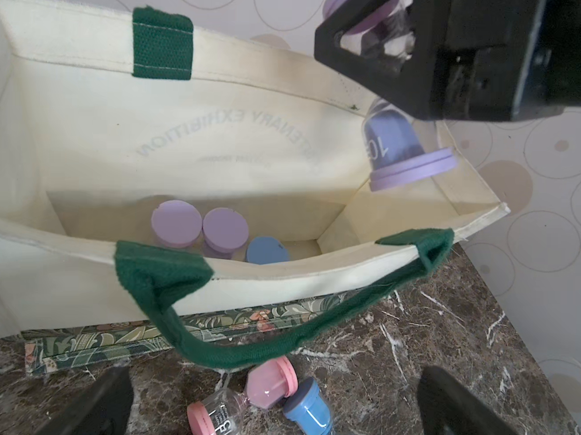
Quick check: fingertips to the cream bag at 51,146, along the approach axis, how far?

It's 5.7 in.

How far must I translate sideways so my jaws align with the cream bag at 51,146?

It's 6.1 in left.

